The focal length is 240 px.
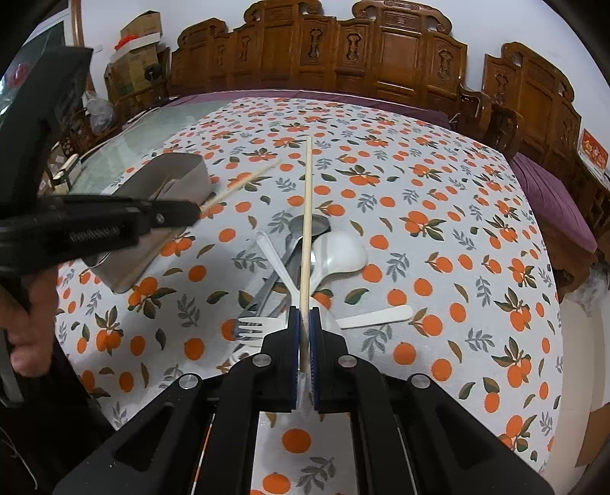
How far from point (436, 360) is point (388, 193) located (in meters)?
0.220

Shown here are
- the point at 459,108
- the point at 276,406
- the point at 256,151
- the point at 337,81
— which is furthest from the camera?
the point at 337,81

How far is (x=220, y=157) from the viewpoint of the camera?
37.8cm

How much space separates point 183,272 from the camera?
0.755 ft

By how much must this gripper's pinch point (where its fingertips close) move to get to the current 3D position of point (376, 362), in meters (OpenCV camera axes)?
(0.058, 0.049, 0.042)

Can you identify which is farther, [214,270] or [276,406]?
[214,270]

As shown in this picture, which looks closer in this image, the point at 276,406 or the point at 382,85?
the point at 276,406

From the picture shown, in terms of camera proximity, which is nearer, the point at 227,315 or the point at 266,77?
the point at 227,315

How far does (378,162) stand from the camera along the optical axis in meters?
0.348

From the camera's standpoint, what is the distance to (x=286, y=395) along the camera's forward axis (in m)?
0.066

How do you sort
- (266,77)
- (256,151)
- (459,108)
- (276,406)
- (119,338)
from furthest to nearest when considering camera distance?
(266,77), (459,108), (256,151), (119,338), (276,406)

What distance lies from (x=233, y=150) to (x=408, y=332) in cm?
40.1

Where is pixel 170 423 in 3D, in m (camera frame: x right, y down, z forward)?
(-0.037, 0.046, 0.045)

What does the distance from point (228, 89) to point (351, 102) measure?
0.926 metres

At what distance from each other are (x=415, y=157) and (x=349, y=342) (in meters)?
0.351

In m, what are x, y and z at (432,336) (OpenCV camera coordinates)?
(0.116, 0.072, 0.179)

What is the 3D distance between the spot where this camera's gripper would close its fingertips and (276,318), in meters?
0.075

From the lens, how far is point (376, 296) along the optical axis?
207 millimetres

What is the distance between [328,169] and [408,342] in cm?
26.4

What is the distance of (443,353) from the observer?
0.168 m

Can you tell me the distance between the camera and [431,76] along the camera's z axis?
775 millimetres

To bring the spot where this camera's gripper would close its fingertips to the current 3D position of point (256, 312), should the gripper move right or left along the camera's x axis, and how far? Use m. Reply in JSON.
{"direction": "left", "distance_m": 0.043}

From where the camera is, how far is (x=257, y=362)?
0.249 ft

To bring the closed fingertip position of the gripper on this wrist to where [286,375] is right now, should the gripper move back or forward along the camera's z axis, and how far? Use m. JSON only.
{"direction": "back", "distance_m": 0.056}

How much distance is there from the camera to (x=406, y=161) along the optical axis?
0.354 m

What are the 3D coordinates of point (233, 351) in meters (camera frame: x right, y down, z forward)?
(-0.059, 0.080, 0.180)

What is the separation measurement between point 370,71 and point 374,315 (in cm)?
126.3
